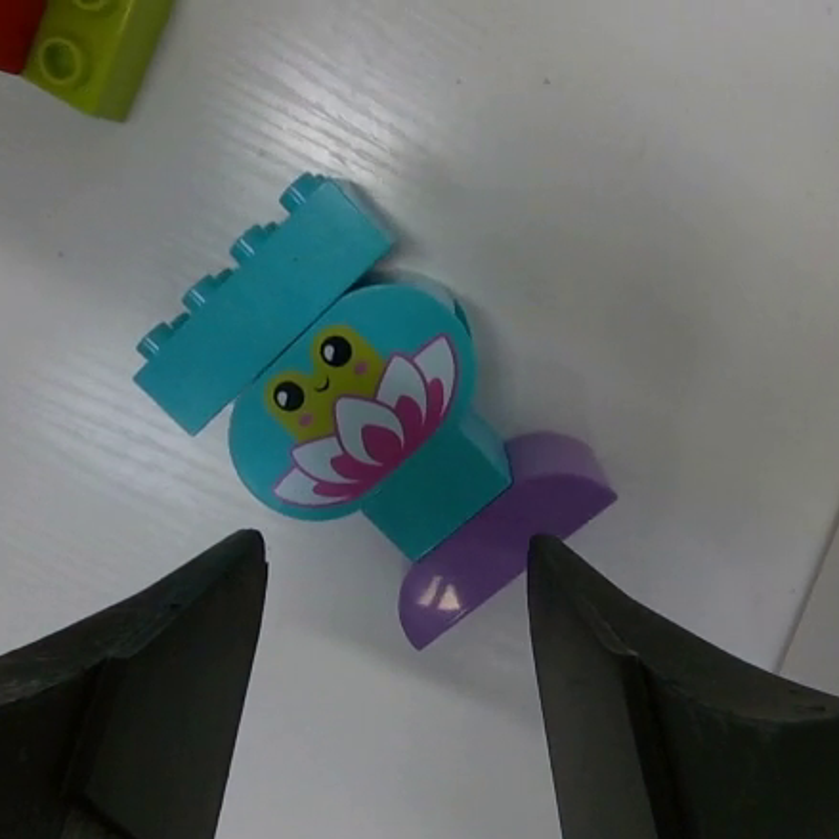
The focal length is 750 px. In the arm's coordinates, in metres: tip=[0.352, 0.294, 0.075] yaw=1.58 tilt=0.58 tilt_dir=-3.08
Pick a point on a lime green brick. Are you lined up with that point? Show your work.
Lime green brick: at (92, 48)
Where the gripper would land: (402, 499)
Gap right in the image ≈ -0.066 m
Gap up in the image ≈ 0.098 m
Image right, in the arm's axes = (cos(yaw), sin(yaw)) = (cos(1.58), sin(1.58)) = (-0.009, 1.000)
Image up, in the arm's axes = (-sin(yaw), cos(yaw)) = (-1.000, -0.009)
Move = gap right × image right + gap up × image up = -0.066 × (-0.009, 1.000) + 0.098 × (-1.000, -0.009) = (-0.097, -0.067) m
New position = tip + move = (0.352, 0.294) + (-0.097, -0.067) = (0.255, 0.227) m
Length of the move = √((-0.097)² + (-0.067)²) = 0.118 m
Lined up (within 0.02 m)? 0.118 ≥ 0.02, so no
